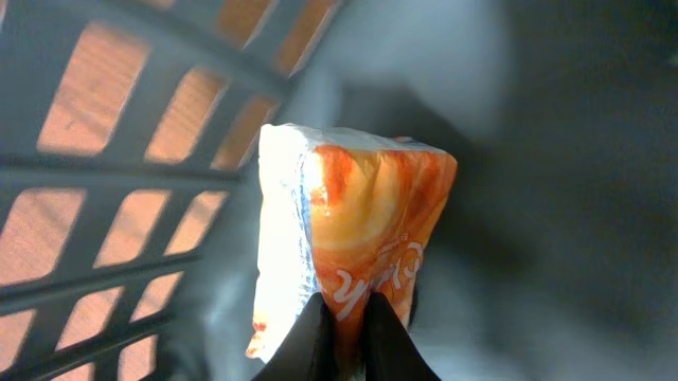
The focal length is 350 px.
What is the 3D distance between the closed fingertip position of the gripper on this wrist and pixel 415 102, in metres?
0.068

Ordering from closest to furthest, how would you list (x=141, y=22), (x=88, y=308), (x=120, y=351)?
(x=141, y=22) < (x=88, y=308) < (x=120, y=351)

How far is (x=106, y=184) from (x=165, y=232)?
3.0 cm

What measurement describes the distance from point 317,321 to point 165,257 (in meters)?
0.067

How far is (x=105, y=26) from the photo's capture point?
0.062 m

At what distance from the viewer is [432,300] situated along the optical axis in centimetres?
11.2

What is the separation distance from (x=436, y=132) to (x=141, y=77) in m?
0.081

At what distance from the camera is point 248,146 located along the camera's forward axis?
0.373ft

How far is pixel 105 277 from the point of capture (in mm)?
98

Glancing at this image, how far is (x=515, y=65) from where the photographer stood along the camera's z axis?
10.0cm

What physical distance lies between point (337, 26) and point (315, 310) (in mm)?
85

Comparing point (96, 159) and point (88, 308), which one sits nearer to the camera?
point (96, 159)

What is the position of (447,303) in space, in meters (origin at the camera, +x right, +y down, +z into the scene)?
(0.034, 0.036, 0.110)

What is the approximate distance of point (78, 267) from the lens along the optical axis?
8.9 centimetres

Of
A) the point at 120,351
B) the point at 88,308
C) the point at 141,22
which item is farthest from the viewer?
the point at 120,351

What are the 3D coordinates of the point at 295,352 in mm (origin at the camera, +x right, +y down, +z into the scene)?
(-9, 30, 63)

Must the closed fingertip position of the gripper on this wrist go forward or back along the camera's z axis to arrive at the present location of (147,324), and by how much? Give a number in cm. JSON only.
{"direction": "forward", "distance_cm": 3.5}

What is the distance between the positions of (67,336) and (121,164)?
60 mm

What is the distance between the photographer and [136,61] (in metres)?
0.070

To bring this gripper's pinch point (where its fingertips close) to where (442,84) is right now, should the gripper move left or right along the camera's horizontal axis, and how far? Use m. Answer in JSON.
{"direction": "right", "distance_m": 0.032}

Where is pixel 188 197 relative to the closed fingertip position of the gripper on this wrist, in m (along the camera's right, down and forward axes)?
(-0.046, -0.032, 0.010)

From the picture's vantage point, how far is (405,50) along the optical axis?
109 millimetres

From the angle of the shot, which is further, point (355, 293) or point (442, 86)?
point (442, 86)

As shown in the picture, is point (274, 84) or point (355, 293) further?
point (274, 84)

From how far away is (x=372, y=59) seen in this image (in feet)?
0.366

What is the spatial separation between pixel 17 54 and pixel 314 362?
7.1cm

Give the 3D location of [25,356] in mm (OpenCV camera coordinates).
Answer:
(-86, 45, 93)
